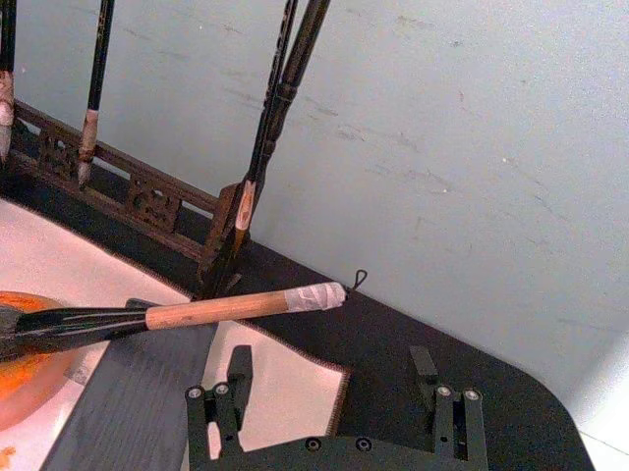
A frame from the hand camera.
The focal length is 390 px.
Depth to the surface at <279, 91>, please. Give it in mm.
approximately 259 millimetres
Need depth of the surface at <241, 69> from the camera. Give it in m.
approximately 0.428 metres
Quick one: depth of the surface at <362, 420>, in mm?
approximately 306 millimetres
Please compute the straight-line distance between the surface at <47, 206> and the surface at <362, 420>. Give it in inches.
approximately 14.5 inches
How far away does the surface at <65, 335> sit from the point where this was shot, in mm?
approximately 222 millimetres
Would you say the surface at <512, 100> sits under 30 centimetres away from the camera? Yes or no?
no
